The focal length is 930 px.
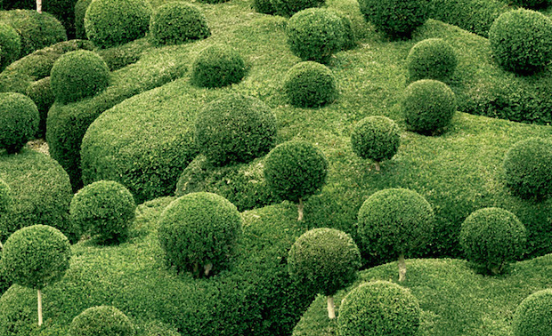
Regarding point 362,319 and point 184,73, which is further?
point 184,73

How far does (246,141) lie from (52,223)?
521 centimetres

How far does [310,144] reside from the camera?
20.2 metres

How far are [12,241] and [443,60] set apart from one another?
12113 mm

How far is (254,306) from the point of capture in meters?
19.6

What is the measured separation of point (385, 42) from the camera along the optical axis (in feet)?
88.6

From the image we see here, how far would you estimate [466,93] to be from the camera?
24628 millimetres

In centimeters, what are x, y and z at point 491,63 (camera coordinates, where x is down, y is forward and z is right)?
(-288, 2549, 592)

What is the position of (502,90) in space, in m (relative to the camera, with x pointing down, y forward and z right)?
(-2.07, 24.58, 6.02)

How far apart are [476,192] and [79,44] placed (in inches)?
599

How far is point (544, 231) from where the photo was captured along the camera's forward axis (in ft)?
68.0

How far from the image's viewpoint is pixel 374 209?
60.0ft

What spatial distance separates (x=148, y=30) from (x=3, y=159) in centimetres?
743

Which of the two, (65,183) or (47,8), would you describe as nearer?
(65,183)

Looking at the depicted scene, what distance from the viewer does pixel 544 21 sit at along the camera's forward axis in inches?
963

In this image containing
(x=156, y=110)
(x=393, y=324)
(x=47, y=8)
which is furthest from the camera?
(x=47, y=8)

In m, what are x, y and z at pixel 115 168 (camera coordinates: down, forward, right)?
(0.01, 23.84, -4.12)

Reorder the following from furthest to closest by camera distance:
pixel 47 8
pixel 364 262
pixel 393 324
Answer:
pixel 47 8, pixel 364 262, pixel 393 324

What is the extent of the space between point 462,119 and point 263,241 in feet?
22.0

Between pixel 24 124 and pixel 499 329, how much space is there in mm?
13305

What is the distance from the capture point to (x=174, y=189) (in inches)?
931

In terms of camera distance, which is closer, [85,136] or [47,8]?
[85,136]

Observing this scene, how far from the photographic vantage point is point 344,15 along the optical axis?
27.1m
